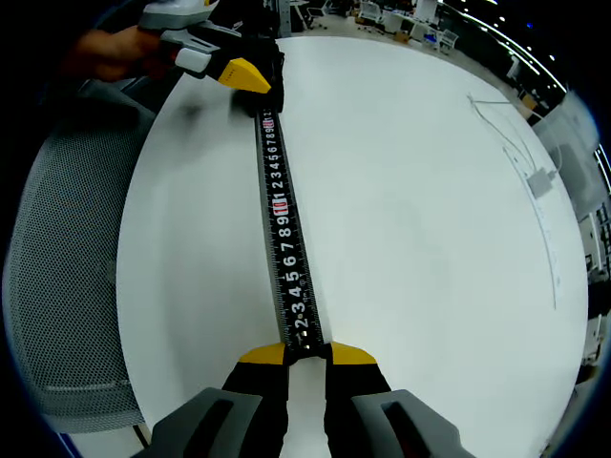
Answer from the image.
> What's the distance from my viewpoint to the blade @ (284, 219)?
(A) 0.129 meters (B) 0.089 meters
(A)
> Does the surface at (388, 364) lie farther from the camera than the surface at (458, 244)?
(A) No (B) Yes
(A)
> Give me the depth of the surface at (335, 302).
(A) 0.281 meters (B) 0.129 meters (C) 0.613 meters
(B)
